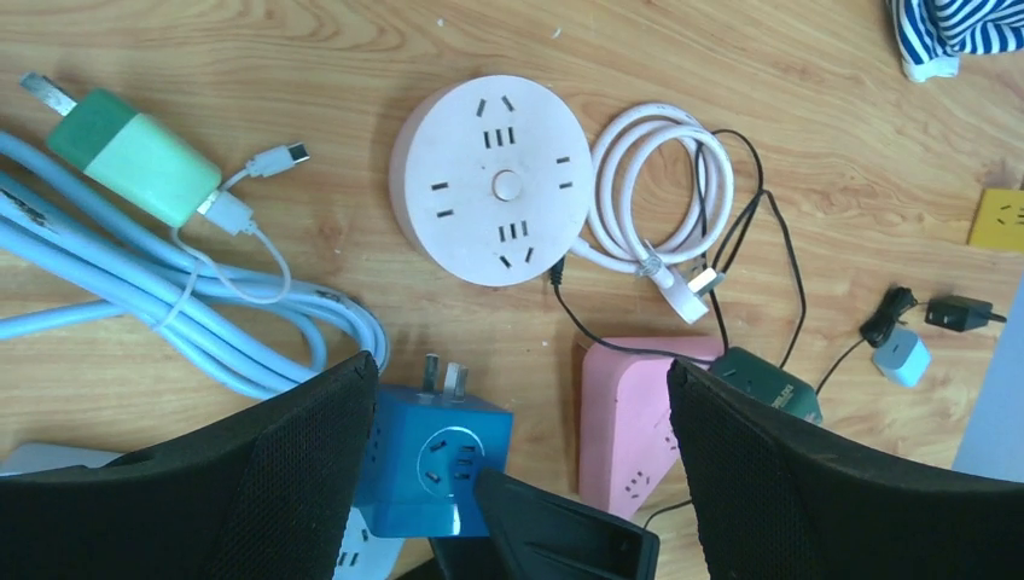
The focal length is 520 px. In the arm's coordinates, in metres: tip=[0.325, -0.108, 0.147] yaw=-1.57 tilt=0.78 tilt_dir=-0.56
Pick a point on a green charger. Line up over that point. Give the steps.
Green charger: pixel (108, 138)
Going straight down, the gripper lands at: (397, 274)
Offset right in the picture ≈ -0.105 m
Offset up in the picture ≈ 0.062 m
Picture right, in the arm's axes = (cos(yaw), sin(yaw)) = (cos(-1.57), sin(-1.57)) = (0.001, -1.000)
Picture up, in the arm's axes = (-sin(yaw), cos(yaw)) = (1.000, 0.001)
Move = offset right × picture right + offset up × picture up = -0.105 × (0.001, -1.000) + 0.062 × (1.000, 0.001) = (0.062, 0.105) m
Target = tip + move = (0.325, -0.108) + (0.062, 0.105) = (0.387, -0.003) m
Distance to move = √(0.062² + 0.105²) = 0.122 m
Lined up before the move (within 0.02 m)? 0.122 ≥ 0.02, so no
